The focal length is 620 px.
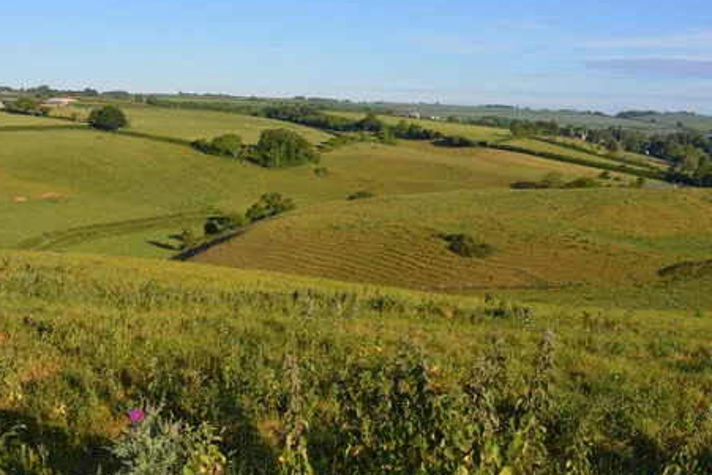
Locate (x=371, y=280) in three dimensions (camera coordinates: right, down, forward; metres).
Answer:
(1.14, 3.11, 44.92)

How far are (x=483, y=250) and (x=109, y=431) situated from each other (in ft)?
147

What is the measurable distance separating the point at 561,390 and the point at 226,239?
54.1 meters

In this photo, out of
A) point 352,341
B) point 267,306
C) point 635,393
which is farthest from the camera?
point 267,306

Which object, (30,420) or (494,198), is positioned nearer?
(30,420)

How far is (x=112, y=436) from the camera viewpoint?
5.98 meters

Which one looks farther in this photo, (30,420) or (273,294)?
(273,294)

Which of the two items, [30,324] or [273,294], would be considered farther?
[273,294]

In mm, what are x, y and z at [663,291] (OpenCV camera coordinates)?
(19486, 3402, 39170)

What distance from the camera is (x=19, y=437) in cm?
586

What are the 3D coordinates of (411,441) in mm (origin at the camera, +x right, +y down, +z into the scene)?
(391, 1443, 4383)

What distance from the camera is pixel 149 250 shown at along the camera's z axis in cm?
6469

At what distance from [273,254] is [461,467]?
47.7m

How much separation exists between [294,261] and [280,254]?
2.22m

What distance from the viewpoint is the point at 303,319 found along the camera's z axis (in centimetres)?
1184

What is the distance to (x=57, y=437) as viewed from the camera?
5871 millimetres

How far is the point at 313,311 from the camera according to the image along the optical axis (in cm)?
1293

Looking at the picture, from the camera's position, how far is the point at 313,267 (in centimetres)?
4788

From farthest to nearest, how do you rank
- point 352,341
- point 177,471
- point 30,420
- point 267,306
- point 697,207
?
point 697,207
point 267,306
point 352,341
point 30,420
point 177,471

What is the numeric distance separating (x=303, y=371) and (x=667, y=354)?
762cm

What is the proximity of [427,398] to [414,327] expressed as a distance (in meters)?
7.56

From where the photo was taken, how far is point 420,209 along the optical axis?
212 ft

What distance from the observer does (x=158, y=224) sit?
76.1 meters
